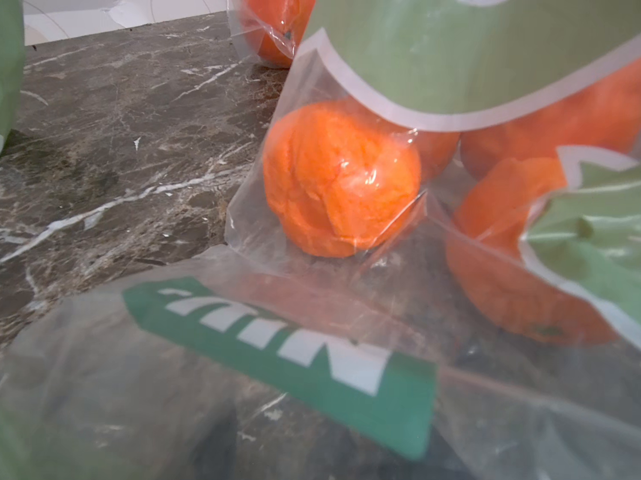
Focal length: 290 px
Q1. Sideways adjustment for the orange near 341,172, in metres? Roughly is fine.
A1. right: 0.01 m

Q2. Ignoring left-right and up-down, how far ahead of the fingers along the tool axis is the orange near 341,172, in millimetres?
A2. roughly 49 mm

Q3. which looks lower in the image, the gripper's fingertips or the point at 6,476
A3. the point at 6,476

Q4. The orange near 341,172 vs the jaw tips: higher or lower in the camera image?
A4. higher

